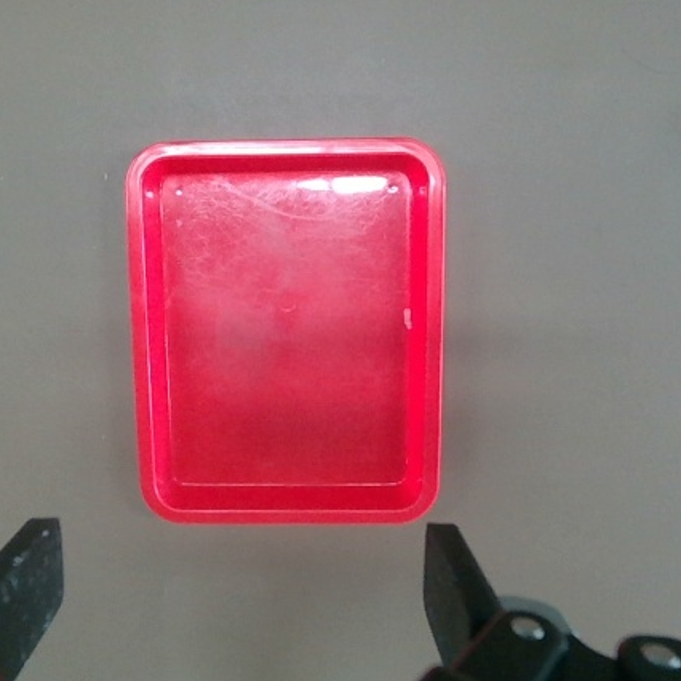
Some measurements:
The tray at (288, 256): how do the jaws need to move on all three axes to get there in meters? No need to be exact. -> right by 0.01 metres, up by 0.06 metres, forward by 0.39 metres
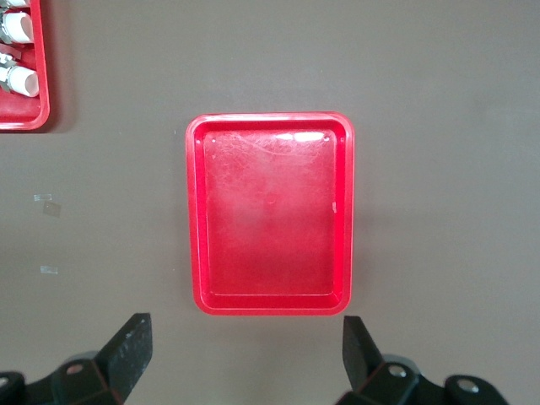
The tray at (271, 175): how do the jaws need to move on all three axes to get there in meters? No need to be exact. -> right by 0.01 metres, up by 0.06 metres, forward by 0.39 metres
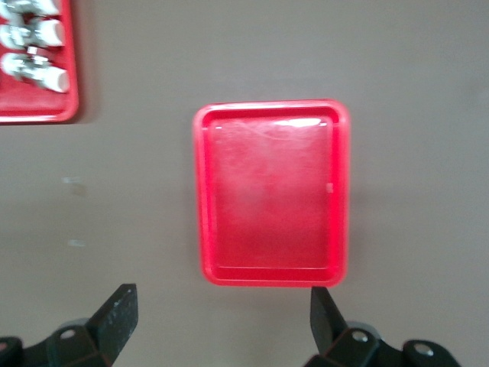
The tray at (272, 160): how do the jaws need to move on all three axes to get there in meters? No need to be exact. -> right by 0.06 metres, up by 0.06 metres, forward by 0.38 metres
